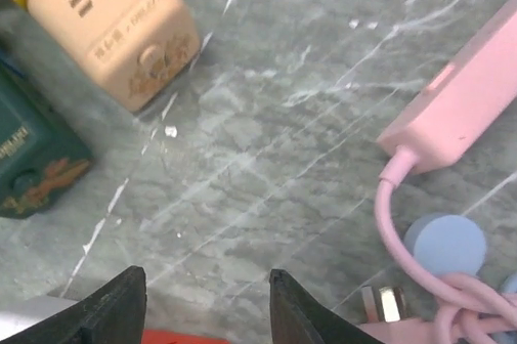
**Would at least one of these be false in the camera view: 'the pink power strip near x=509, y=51 is left of the gripper', 'the gripper is right of the pink power strip'?
A: yes
B: no**
A: yes

**Suppose two grippers wait at opposite side edges of the image. Which one, left or right, has the longer reach to the pink power strip?
A: right
B: left**
B: left

